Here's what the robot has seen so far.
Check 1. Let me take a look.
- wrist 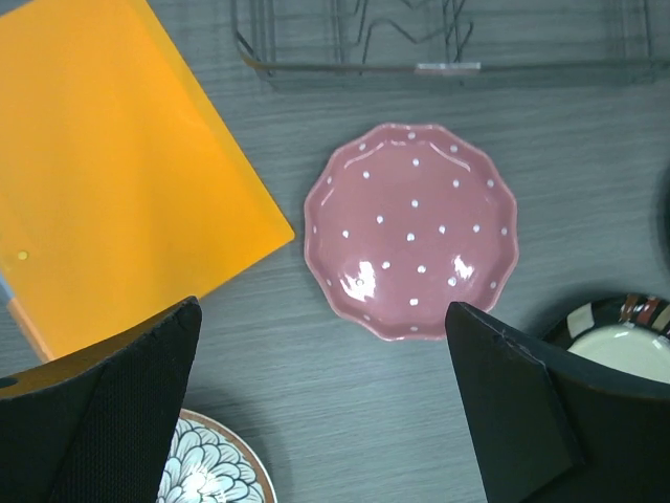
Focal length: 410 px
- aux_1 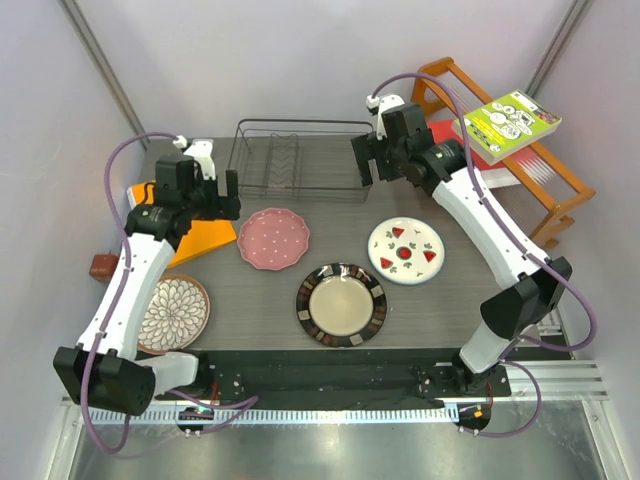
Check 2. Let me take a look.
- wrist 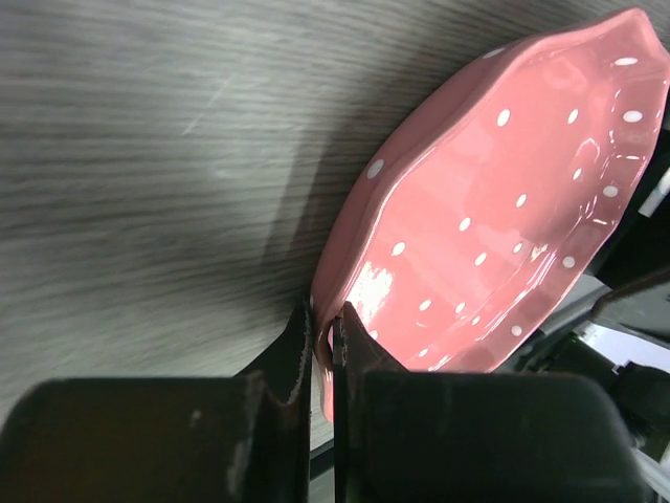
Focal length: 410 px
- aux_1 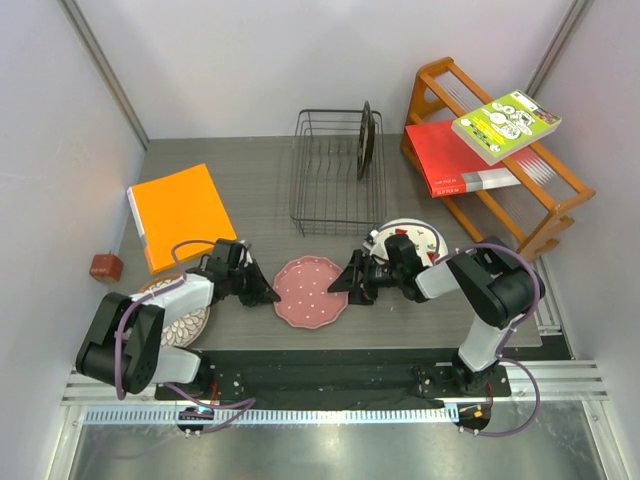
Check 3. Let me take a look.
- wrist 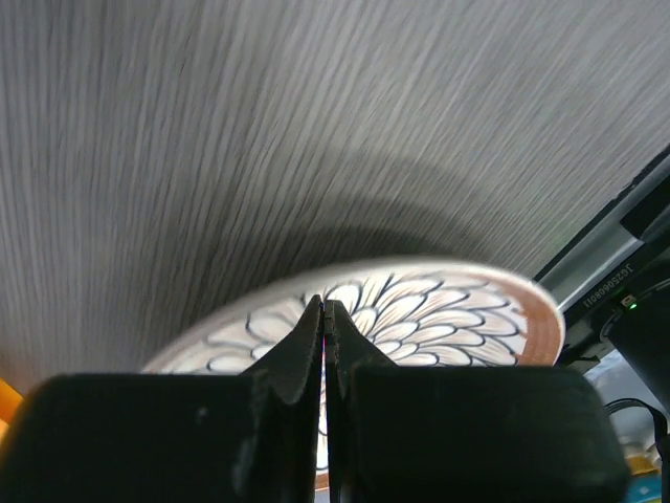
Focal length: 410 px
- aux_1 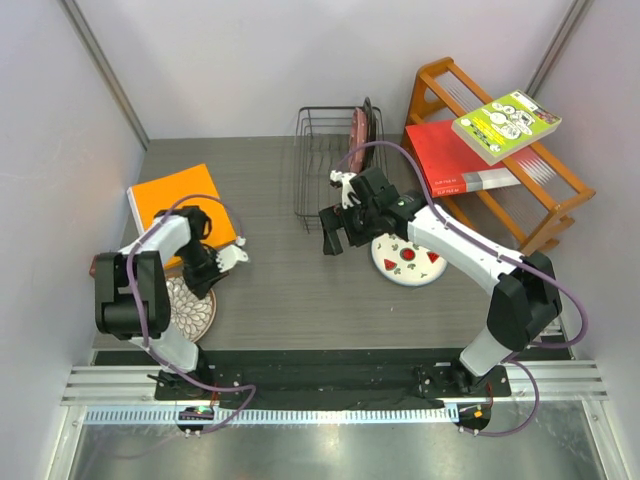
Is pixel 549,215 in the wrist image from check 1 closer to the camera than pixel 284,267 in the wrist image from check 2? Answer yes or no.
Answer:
no
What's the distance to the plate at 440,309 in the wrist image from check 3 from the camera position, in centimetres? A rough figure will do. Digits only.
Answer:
20
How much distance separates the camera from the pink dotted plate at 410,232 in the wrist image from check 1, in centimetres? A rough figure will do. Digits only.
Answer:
38
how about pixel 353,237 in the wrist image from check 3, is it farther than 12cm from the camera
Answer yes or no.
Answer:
yes
